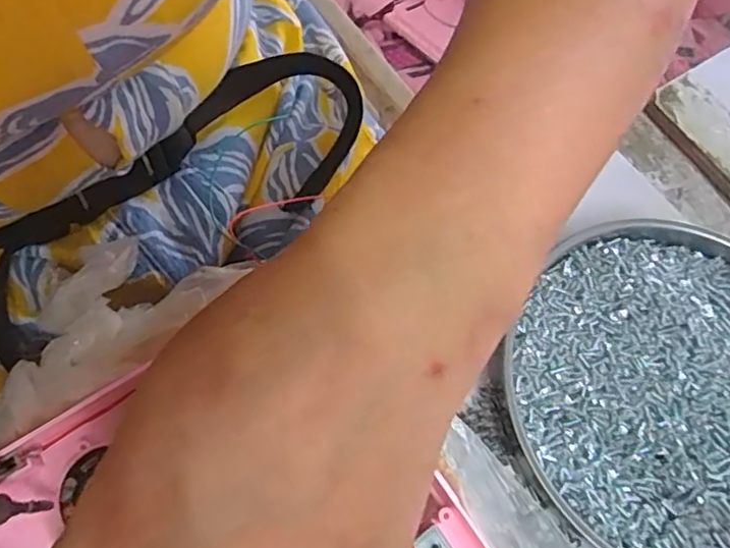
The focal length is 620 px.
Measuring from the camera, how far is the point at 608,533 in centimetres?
23.0

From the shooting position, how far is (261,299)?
14.4 centimetres

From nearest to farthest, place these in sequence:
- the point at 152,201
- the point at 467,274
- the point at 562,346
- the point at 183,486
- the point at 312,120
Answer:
the point at 183,486, the point at 467,274, the point at 562,346, the point at 152,201, the point at 312,120

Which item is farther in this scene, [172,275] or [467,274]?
[172,275]

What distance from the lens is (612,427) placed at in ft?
0.834

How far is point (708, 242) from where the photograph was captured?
0.275 meters

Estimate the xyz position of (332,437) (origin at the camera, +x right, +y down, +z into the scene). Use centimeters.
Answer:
(-0.8, 3.5, 13.8)

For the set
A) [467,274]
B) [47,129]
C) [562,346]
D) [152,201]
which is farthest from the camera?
[152,201]

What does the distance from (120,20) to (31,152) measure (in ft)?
0.277

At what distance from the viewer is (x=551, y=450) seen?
0.242 m

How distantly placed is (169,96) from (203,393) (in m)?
0.166

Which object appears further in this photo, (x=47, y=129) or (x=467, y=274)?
(x=47, y=129)

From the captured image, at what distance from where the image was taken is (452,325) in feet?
0.495

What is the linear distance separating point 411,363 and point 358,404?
16 mm

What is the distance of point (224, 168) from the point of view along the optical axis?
320mm

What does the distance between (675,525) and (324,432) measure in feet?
0.536

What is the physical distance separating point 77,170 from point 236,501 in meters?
0.170

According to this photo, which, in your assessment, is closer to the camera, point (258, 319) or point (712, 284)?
point (258, 319)

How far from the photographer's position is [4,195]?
234mm

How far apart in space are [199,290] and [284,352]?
100mm

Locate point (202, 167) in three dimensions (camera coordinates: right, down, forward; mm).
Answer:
(-86, -56, 314)

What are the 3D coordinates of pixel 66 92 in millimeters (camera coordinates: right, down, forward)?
(-94, -57, 185)

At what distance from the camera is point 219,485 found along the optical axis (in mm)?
128
